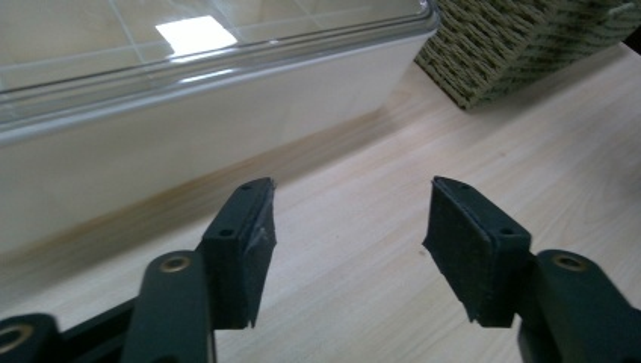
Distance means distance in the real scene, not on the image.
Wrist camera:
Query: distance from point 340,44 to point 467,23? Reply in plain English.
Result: Roughly 159 millimetres in a straight line.
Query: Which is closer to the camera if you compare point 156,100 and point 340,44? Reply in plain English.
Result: Looks like point 156,100.
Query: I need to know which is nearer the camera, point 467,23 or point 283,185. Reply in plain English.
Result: It looks like point 283,185 is nearer.
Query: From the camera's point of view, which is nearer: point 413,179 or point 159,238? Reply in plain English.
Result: That would be point 159,238.
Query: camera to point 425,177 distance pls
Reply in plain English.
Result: 239 millimetres, roughly.
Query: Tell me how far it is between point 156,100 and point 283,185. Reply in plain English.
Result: I get 99 millimetres.
